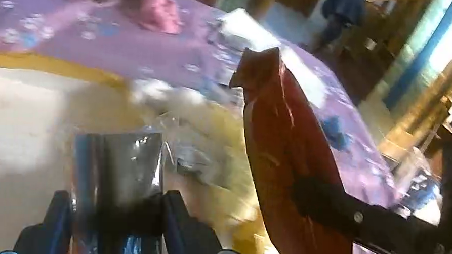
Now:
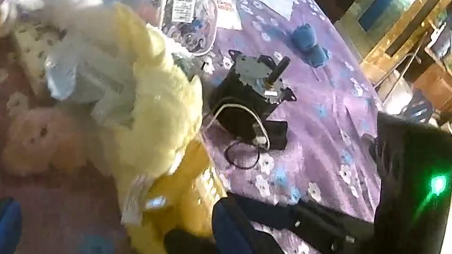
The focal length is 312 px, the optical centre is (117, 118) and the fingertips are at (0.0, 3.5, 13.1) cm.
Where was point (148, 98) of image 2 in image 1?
[241, 172]
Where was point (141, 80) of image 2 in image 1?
[234, 159]
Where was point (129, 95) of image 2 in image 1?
[224, 168]
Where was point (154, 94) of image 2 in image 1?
[245, 169]
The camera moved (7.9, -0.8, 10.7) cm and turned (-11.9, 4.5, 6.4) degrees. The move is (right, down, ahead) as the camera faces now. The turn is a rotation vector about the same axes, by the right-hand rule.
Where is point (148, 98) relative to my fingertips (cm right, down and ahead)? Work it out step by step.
Match in image 1: (241, 172)
Lens distortion: too large to triangulate
Depth by eye ≈ 19.5 cm
Right of the camera = (x - centre x) * depth / focal length = (148 - 117) * 19.5 / 312 = 1.9 cm
Down from the camera = (y - centre y) * depth / focal length = (98 - 118) * 19.5 / 312 = -1.2 cm
Offset = (right, down, depth) - fingertips = (1.9, -1.2, 19.5) - (0.0, 3.5, 13.1) = (1.9, -4.7, 6.4) cm
Would closing now pinch that exact spot? no
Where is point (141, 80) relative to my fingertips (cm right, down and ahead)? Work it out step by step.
Match in image 1: (234, 159)
Lens distortion: too large to triangulate
Depth by eye ≈ 20.6 cm
Right of the camera = (x - centre x) * depth / focal length = (141 - 117) * 20.6 / 312 = 1.6 cm
Down from the camera = (y - centre y) * depth / focal length = (80 - 118) * 20.6 / 312 = -2.5 cm
Offset = (right, down, depth) - fingertips = (1.6, -2.5, 20.6) - (0.0, 3.5, 13.1) = (1.6, -6.0, 7.5) cm
Would closing now pinch that exact spot? no
